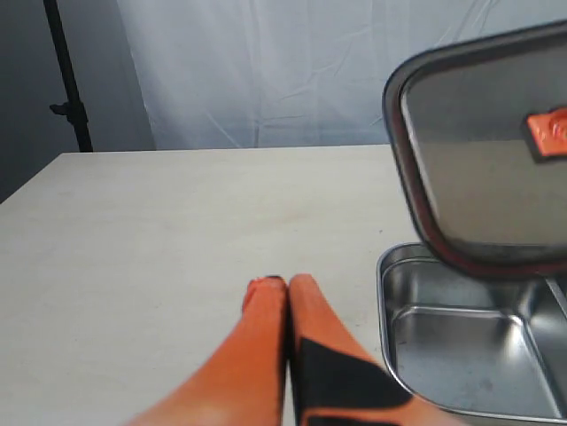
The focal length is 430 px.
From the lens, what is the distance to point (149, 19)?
2.240 feet

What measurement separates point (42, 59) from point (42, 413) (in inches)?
25.50

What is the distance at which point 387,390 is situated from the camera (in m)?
0.067

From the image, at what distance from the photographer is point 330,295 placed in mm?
405

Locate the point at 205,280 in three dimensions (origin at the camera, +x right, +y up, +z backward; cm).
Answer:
(-7.5, -8.6, -43.0)

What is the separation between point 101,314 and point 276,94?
1.482 ft

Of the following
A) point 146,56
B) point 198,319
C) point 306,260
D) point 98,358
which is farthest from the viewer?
point 146,56

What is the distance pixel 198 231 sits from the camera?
504 millimetres

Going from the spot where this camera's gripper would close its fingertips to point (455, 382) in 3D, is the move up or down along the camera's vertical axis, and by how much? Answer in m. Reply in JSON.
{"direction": "down", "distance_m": 0.107}

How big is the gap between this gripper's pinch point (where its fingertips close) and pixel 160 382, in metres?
0.260

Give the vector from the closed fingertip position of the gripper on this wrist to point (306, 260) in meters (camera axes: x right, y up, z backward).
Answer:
(0.023, -0.037, -0.329)

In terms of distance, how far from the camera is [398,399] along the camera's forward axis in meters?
0.064

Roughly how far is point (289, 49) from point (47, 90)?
1.483 ft

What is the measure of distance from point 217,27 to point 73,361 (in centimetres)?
51.3

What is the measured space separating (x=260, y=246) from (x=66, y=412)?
0.227 m

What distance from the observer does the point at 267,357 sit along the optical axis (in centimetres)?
7.7

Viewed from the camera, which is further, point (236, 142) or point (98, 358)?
point (236, 142)

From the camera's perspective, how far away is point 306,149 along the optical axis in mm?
681

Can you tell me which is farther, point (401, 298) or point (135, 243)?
point (135, 243)

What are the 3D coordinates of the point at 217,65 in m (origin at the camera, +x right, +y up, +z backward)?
(-0.105, 0.208, -0.710)

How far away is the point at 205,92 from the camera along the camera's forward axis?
0.736 meters

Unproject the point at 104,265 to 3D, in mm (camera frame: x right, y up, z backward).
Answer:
(-185, -76, -459)

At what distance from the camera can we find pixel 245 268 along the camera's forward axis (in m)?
0.443

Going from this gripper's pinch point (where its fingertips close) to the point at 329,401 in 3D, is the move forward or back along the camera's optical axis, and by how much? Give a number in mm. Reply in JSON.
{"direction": "back", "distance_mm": 56}

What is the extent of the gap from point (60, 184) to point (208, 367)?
630 mm

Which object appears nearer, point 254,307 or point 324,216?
point 254,307

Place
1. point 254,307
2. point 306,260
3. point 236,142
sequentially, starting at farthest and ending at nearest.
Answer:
point 236,142, point 306,260, point 254,307
